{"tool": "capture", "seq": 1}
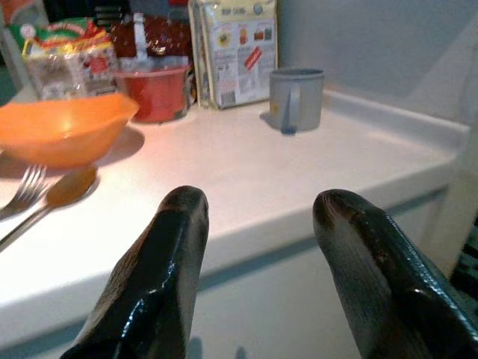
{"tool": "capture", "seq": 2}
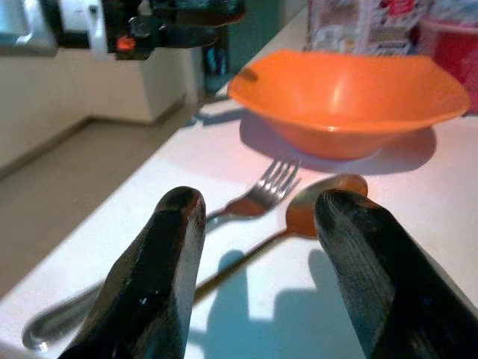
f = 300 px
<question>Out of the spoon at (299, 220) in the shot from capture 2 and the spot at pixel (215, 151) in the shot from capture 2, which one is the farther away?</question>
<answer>The spot at pixel (215, 151) in the shot from capture 2.</answer>
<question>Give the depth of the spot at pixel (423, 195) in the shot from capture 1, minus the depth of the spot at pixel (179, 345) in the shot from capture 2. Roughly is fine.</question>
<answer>274 millimetres.</answer>
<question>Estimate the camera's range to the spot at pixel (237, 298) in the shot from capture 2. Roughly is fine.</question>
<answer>Approx. 155 millimetres.</answer>
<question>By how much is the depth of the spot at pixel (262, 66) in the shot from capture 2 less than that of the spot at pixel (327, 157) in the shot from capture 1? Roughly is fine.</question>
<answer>51 millimetres.</answer>
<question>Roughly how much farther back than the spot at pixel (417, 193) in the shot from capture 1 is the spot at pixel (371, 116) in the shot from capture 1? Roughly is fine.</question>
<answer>Approx. 108 millimetres.</answer>
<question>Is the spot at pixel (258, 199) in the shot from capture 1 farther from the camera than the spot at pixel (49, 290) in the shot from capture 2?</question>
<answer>Yes.</answer>
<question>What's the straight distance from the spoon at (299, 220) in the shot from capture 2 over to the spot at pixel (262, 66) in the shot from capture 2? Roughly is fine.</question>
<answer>Approx. 179 millimetres.</answer>
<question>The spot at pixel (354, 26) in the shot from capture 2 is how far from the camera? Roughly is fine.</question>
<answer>Approx. 380 millimetres.</answer>
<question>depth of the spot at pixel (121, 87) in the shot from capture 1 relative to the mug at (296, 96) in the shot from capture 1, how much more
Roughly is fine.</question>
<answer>Approx. 86 millimetres.</answer>
